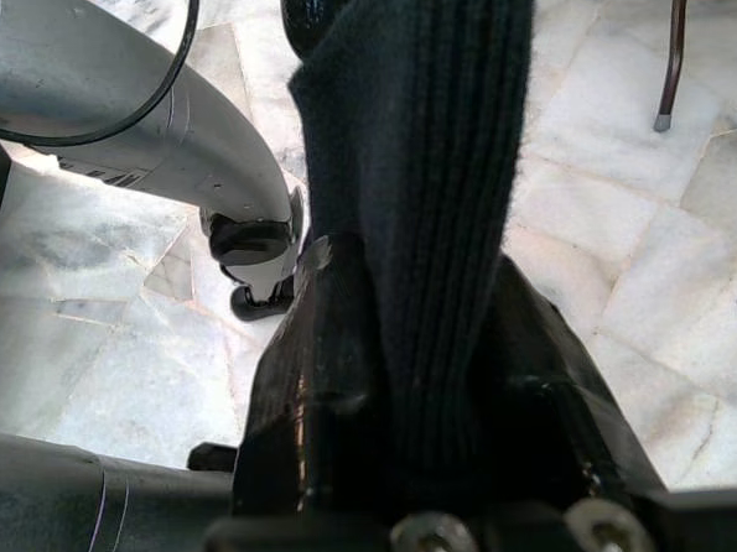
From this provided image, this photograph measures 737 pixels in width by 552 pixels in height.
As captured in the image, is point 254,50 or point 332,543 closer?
point 332,543

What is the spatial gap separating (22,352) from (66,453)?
2.596 ft

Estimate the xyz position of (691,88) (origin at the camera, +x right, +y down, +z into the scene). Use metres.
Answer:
(0.615, -0.357, 0.928)

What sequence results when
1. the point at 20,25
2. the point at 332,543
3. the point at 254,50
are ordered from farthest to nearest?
the point at 254,50 → the point at 20,25 → the point at 332,543

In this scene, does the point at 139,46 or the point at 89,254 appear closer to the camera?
the point at 139,46

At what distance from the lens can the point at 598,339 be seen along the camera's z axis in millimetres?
797

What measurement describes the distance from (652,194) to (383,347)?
963 millimetres

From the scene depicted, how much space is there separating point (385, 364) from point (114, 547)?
0.839 ft

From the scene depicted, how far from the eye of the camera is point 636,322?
0.799 m

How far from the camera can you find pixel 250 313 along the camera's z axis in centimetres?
82.6

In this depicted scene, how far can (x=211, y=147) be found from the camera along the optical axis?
0.337 metres

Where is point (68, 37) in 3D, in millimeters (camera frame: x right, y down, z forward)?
(-153, -122, 252)

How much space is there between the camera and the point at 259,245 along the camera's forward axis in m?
0.466

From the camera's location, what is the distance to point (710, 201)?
2.811 ft

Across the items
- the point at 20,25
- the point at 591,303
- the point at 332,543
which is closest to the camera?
the point at 332,543

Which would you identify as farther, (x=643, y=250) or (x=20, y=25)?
(x=643, y=250)

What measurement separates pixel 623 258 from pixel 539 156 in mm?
238

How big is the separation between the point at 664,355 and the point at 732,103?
20.20 inches

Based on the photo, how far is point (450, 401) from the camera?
0.203 feet

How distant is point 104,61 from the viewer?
10.46 inches

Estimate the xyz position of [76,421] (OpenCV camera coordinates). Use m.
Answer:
(-0.491, 0.244, 0.837)

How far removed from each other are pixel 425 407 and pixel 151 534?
0.263 m

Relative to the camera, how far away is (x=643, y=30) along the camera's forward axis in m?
0.980
